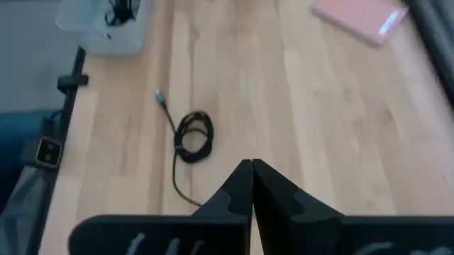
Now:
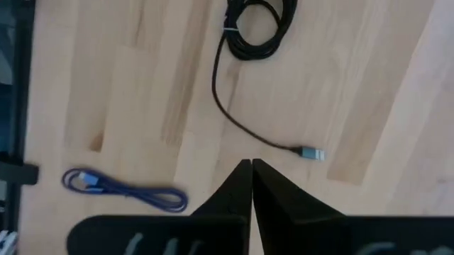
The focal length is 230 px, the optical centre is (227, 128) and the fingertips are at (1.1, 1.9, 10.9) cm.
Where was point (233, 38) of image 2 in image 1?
[182, 152]
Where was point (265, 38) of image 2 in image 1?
[201, 146]
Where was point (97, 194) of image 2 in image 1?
out of view
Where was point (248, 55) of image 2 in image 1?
[194, 157]
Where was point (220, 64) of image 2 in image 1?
[177, 170]
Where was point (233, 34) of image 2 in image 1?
[181, 149]
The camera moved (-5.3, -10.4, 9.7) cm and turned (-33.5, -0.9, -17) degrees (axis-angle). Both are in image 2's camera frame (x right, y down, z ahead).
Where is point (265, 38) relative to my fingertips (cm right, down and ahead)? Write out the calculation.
Match in image 1: (201, 146)
Lens distortion: small
With the camera's turn undone = (201, 146) rotated by (33.5, 0.9, 17) degrees = (219, -7)
Parallax in x = 219 - 265 = -46 px
Pixels from centre = 219 - 227 = -8 px
Depth = (focal length * move right - pixels from centre * move ahead) / parallax = (230 * (-5.3) - (-8) * 9.7) / (-46) = (-1219 - (-77.6)) / (-46) = -1141.4 / (-46) = 24.8 cm
Right of the camera = (x - centre x) * depth / focal length = (265 - 227) * 24.8 / 230 = 4.1 cm
Down from the camera = (y - centre y) * depth / focal length = (38 - 128) * 24.8 / 230 = -9.7 cm
Offset = (right, down, depth) - fingertips = (4.1, -9.7, 24.8) - (1.1, 1.9, 10.9) = (3.0, -11.6, 13.9) cm
Is that point where the fingertips would close? no
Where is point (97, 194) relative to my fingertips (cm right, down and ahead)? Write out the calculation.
Match in image 1: out of view, so can't triangulate
Depth ~ 28.2 cm
Right of the camera ~ -16.1 cm
Down from the camera ~ 8.2 cm
Offset = (right, down, depth) - fingertips = (-16.1, 8.2, 28.2) - (1.1, 1.9, 10.9) = (-17.2, 6.3, 17.3) cm
Is that point where the fingertips would close? no
